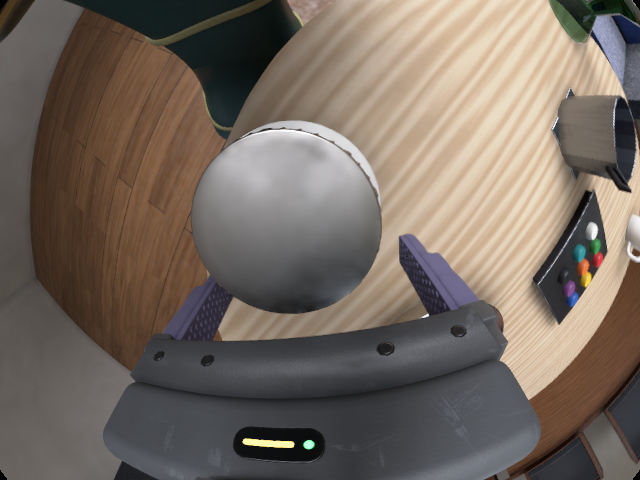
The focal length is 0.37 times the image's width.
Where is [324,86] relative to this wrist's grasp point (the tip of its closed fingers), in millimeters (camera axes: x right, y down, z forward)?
(8, -151, 29)

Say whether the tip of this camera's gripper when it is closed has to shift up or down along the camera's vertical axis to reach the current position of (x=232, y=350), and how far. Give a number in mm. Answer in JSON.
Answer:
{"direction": "down", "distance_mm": 18}

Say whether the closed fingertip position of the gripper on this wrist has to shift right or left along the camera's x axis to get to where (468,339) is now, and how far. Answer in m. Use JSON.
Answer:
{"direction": "right", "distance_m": 0.042}

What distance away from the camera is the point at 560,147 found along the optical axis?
0.180 m

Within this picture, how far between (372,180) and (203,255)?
0.255 ft

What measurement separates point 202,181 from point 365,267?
0.068 m

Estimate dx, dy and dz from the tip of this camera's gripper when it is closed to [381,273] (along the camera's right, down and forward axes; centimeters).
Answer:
(7.0, 2.1, 9.5)

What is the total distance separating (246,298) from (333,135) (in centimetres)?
7.7

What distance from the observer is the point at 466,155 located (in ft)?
0.653

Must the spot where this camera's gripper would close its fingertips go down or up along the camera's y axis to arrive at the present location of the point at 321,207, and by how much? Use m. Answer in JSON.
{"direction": "up", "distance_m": 0.025}

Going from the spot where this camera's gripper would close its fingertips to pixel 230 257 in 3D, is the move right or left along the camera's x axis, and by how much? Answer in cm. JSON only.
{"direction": "left", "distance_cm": 3.1}

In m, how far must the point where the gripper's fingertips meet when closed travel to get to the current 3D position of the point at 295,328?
0.158

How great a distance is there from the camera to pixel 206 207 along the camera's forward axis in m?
0.080

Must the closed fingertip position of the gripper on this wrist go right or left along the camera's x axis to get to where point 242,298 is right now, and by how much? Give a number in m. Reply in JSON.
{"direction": "left", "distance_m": 0.029}

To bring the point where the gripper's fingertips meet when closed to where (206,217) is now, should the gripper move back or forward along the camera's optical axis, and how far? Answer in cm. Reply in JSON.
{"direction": "back", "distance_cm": 7.1}

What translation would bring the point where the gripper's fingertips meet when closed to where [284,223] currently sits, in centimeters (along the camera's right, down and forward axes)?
(-0.9, -2.0, -7.0)

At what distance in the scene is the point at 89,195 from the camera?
3.124 ft

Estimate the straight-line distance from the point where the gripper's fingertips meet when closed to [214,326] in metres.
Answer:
0.073

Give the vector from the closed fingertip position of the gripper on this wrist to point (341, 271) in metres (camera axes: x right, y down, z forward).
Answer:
(0.012, -0.003, -0.064)

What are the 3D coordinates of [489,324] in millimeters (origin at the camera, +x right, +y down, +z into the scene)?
(59, 30, 65)
